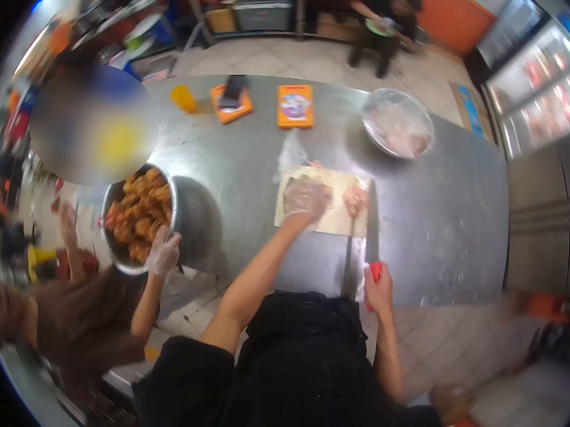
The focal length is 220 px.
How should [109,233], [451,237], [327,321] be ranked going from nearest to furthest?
1. [327,321]
2. [109,233]
3. [451,237]

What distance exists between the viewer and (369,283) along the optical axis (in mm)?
496

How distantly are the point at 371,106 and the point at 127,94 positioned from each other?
1.063 m

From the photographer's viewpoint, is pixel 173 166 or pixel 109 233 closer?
pixel 109 233

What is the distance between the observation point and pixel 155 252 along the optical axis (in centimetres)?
52.3

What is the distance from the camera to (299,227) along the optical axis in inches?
17.79

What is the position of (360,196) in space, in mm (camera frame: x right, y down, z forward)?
(238, -52, 659)

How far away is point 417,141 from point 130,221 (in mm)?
993

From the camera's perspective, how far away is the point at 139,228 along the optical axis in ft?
1.992

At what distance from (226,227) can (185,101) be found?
20.41 inches

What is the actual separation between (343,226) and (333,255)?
0.095m

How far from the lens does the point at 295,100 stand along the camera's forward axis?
0.724 meters

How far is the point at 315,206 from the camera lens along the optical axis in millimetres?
483

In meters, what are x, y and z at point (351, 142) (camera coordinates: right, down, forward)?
(0.231, -0.251, 0.717)

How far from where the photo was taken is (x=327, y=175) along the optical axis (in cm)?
69.5

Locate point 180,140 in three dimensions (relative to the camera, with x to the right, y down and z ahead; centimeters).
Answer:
(-41.2, -28.4, 75.6)

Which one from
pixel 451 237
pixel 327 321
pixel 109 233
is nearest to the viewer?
pixel 327 321

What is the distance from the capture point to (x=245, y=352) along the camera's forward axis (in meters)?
0.368

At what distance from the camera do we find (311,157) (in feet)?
2.313

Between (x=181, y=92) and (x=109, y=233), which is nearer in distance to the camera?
(x=109, y=233)

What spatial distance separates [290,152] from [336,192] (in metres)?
0.197

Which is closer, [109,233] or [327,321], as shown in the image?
[327,321]

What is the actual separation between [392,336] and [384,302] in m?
0.089
